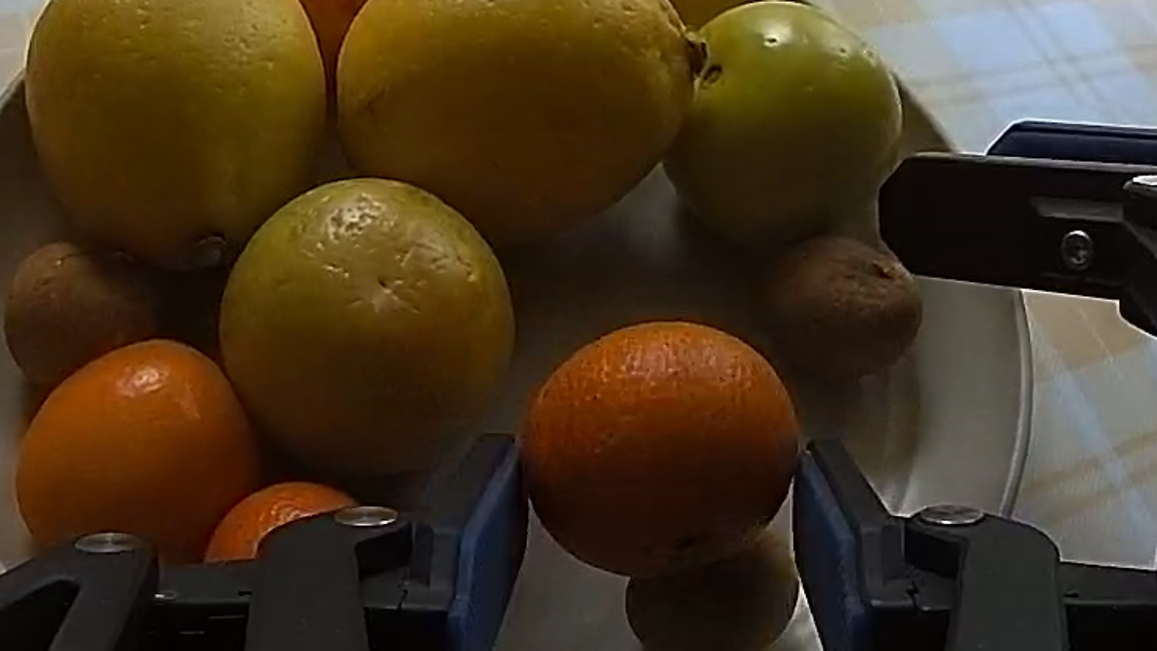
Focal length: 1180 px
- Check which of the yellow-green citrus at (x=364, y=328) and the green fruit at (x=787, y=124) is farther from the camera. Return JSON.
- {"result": "green fruit"}
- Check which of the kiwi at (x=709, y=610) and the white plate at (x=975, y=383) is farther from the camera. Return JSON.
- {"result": "white plate"}
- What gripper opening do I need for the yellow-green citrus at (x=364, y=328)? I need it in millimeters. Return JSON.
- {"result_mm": 43}
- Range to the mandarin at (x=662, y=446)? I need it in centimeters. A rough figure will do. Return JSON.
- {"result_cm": 14}
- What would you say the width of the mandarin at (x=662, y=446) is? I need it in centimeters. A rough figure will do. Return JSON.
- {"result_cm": 3}
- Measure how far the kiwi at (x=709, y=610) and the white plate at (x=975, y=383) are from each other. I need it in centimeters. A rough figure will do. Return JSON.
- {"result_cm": 8}
